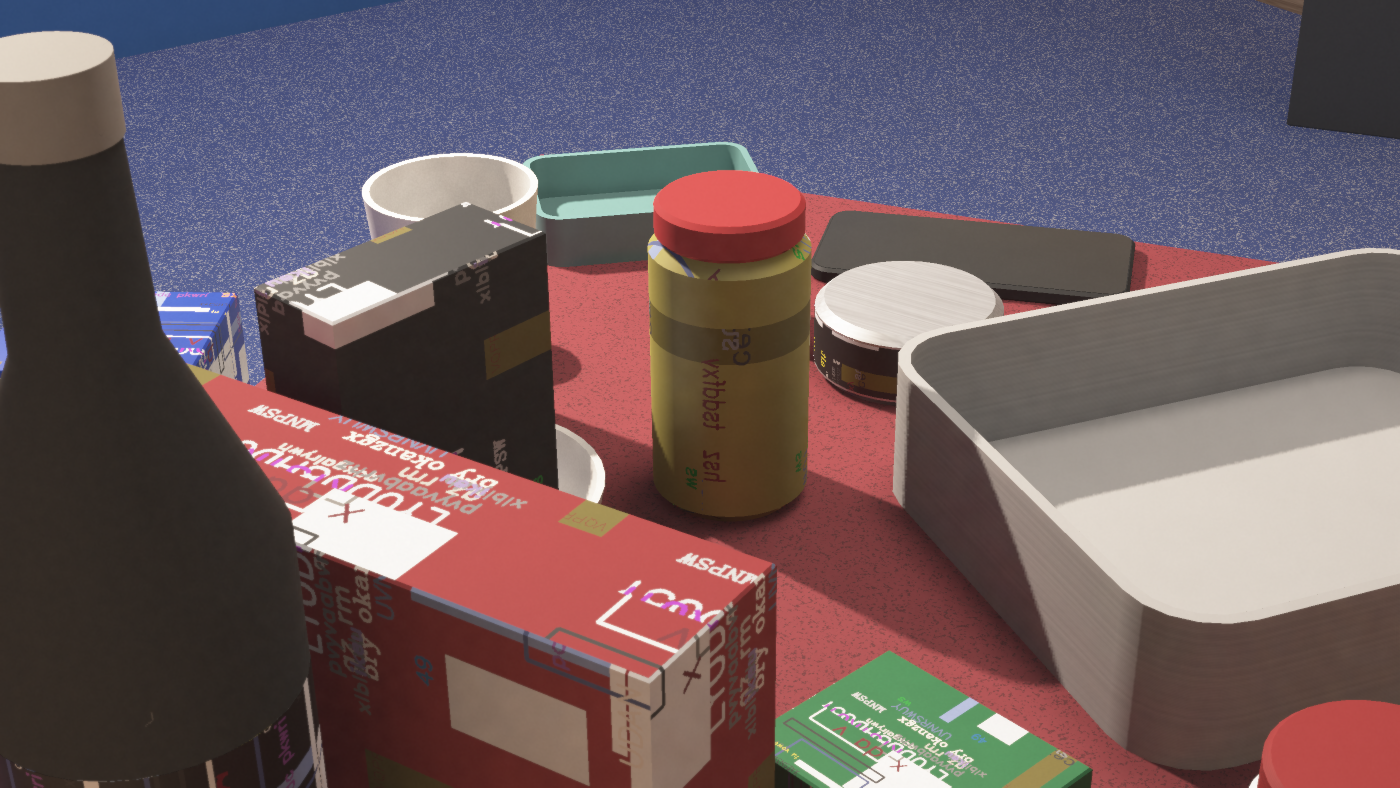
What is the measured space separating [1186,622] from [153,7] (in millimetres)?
3503

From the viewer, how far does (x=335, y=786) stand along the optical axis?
1.775 feet

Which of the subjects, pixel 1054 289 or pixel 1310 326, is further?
pixel 1054 289

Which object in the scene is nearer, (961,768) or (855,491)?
(961,768)

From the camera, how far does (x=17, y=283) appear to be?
1.317ft

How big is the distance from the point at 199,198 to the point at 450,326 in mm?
2738

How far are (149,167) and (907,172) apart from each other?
4.155 feet

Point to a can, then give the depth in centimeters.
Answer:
(888,318), 87.9 centimeters

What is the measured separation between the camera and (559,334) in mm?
945

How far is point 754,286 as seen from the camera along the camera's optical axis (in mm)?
744

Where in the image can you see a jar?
(729, 343)

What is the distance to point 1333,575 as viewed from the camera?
0.757 metres

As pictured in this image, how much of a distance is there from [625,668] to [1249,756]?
0.293m

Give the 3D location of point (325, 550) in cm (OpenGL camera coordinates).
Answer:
(-9.4, -3.9, -50.3)

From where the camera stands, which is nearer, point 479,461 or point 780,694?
point 479,461

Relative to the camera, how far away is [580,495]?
30.86 inches

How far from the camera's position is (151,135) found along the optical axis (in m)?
3.471

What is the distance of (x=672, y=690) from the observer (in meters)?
0.465

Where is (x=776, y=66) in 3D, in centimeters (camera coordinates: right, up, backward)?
(14.4, 61.6, -375.1)
